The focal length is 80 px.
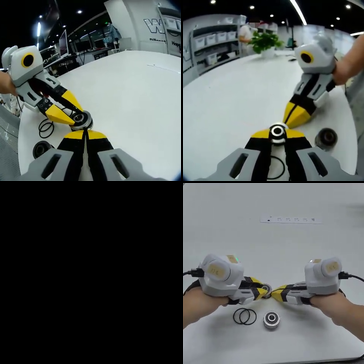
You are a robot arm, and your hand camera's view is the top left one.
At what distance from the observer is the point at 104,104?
170mm

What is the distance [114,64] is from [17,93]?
17.76 inches

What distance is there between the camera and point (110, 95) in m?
0.190

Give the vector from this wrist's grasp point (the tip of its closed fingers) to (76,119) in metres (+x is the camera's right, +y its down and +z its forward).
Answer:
(-0.015, -0.016, 0.003)

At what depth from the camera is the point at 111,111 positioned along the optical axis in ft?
0.483

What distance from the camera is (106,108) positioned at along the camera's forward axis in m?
0.158

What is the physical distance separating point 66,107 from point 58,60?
58.8 centimetres

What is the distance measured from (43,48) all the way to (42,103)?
525.4cm

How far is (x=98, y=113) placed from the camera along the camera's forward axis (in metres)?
0.152

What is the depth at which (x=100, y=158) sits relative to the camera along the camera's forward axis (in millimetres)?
43

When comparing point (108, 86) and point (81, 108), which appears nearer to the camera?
point (81, 108)

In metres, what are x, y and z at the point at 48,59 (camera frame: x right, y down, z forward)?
(-1.883, -1.460, 3.126)

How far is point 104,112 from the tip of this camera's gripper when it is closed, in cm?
5.0

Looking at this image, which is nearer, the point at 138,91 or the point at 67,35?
the point at 138,91

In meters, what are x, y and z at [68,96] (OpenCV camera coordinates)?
(-0.039, 0.011, 0.139)

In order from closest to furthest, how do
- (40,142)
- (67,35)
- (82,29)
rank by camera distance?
1. (40,142)
2. (67,35)
3. (82,29)

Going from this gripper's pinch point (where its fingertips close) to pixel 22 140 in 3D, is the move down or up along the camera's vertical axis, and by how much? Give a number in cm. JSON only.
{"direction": "down", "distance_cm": 5.9}

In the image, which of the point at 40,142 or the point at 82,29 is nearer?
the point at 40,142

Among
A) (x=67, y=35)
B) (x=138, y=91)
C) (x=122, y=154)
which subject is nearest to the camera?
(x=122, y=154)

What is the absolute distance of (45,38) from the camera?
675 mm

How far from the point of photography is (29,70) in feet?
0.376

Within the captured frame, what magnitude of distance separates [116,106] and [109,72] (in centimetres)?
20.6

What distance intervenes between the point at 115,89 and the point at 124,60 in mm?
360

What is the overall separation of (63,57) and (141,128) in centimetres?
68.3

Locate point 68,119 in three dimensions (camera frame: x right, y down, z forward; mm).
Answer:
(-33, 44, 115)

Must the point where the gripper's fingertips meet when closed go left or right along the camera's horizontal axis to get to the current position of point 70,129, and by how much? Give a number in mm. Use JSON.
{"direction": "left", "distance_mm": 29}

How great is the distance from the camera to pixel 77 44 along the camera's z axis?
7.337 ft
